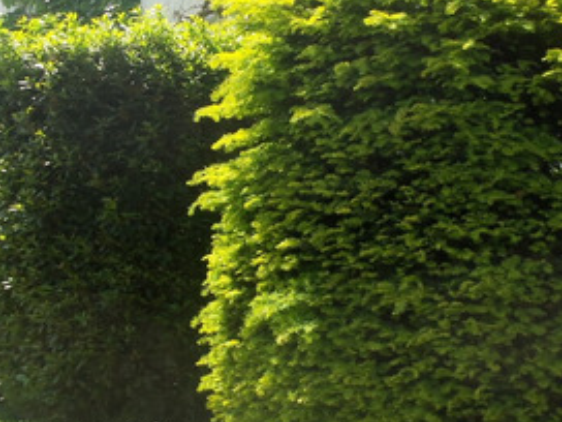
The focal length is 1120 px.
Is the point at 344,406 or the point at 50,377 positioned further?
the point at 50,377

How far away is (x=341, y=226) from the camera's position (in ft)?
19.2

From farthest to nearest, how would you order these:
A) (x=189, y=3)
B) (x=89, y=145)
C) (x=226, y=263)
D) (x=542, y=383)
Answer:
(x=189, y=3), (x=89, y=145), (x=226, y=263), (x=542, y=383)

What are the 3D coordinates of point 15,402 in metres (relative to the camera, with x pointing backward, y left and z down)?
(-8.34, 1.96, 1.41)

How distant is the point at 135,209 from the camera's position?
8.00 metres

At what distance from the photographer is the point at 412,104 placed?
5745mm

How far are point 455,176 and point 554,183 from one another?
50 centimetres

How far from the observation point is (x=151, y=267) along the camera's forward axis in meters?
8.00

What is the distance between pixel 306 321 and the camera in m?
5.83

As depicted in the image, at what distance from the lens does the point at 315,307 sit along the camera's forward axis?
588cm

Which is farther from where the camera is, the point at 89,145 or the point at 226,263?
the point at 89,145

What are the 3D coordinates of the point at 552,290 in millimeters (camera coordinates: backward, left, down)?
(-5507, -1341, 392)

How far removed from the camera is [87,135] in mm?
8031

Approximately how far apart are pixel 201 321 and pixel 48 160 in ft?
5.81

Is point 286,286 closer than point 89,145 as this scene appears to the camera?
Yes

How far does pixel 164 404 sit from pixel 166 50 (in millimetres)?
2582

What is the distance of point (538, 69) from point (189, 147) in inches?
121

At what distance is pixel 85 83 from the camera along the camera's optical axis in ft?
26.5

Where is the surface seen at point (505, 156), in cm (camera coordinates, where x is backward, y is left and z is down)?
(-558, -113, -28)

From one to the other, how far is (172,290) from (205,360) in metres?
1.44

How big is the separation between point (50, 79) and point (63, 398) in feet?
7.51

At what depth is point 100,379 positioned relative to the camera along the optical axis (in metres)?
8.02

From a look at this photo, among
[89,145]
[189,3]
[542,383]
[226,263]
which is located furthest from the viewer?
[189,3]
